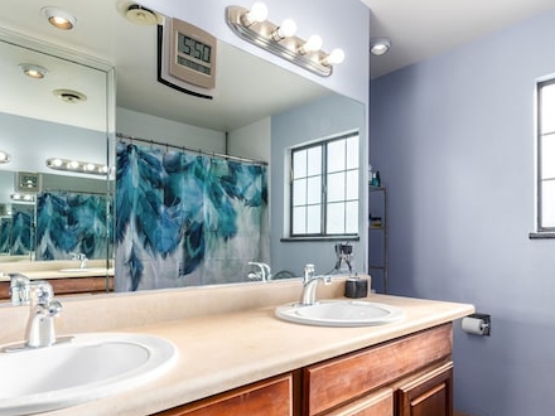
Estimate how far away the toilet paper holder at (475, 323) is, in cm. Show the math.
Edge pixels: (460, 324), (490, 324)
Real span: about 17.9 cm
Span in the image = 490 - 460 = 30 px
Focal length: about 380 px
Distance from the camera = focal length * real span / span in the image = 380 * 17.9 / 30 = 226.7 cm
